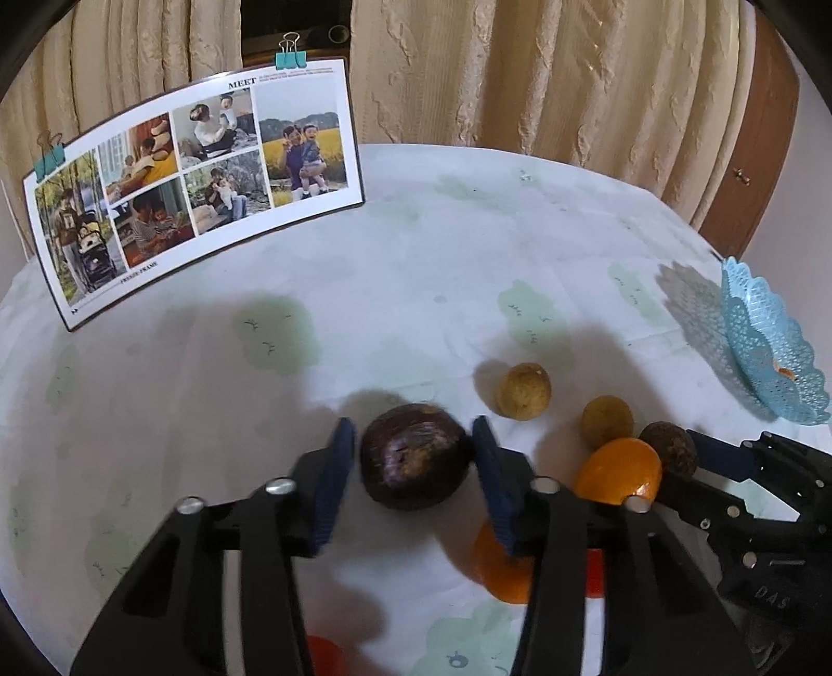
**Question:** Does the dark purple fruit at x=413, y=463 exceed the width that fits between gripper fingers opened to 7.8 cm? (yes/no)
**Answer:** No

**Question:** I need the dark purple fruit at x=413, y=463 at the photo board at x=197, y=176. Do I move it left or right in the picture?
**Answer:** left

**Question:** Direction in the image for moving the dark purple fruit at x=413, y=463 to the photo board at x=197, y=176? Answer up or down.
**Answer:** up

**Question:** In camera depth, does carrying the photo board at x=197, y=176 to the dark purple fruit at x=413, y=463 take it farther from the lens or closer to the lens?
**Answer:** closer

